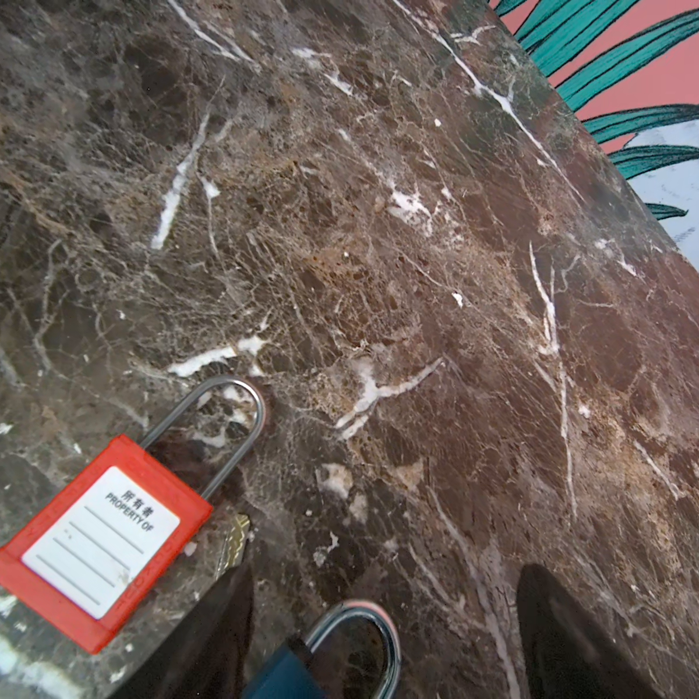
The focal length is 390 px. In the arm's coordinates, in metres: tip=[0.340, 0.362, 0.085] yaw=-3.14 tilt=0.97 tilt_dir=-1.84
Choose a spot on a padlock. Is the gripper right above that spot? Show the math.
Padlock: at (94, 549)
Going straight down, the gripper lands at: (312, 577)
Error right in the picture: about -0.070 m
Error up in the picture: about 0.007 m
Picture right, in the arm's axes = (cos(yaw), sin(yaw)) = (cos(-3.14), sin(-3.14)) = (-1.000, -0.002)
Picture up, in the arm's axes = (-sin(yaw), cos(yaw)) = (0.002, -1.000)
Move = error right * picture right + error up * picture up = -0.070 * (-1.000, -0.002) + 0.007 * (0.002, -1.000) = (0.070, -0.007) m
New position = tip + move = (0.340, 0.362) + (0.070, -0.007) = (0.410, 0.355) m
Distance to move = sqrt(0.070^2 + (-0.007)^2) = 0.070 m
Lined up (within 0.02 m)? 0.070 >= 0.02, so no
